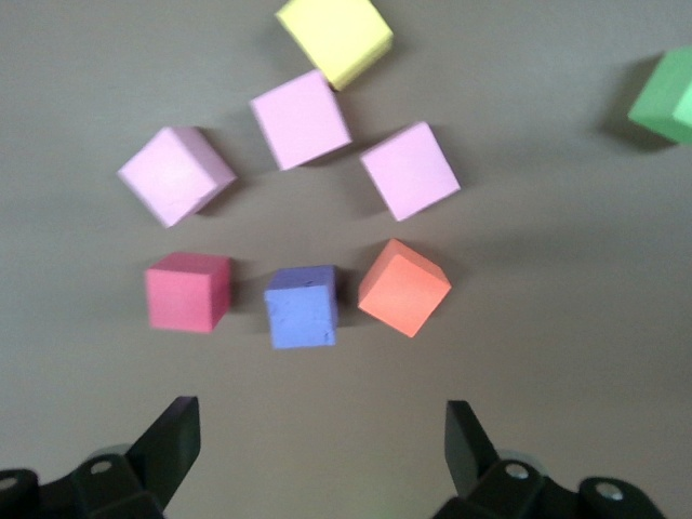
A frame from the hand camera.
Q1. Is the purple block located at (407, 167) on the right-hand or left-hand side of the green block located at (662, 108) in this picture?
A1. left

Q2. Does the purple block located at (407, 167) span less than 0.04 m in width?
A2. No

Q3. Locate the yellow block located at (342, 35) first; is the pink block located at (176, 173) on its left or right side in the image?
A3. left

